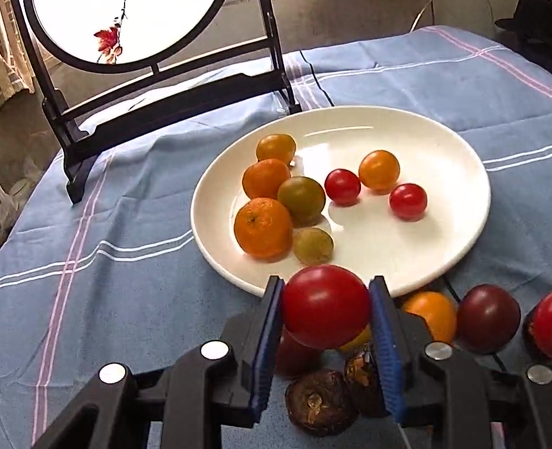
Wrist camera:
**Guess how far the red tomato seen at column 325, row 306 is from the lens.**
Approximately 104 millimetres

**Tell me the distance from the viewpoint to the white plate seen at column 462, row 226.**
Approximately 227 millimetres

**What's the camera depth reading for the spot at column 201, row 341?**
Approximately 232 millimetres

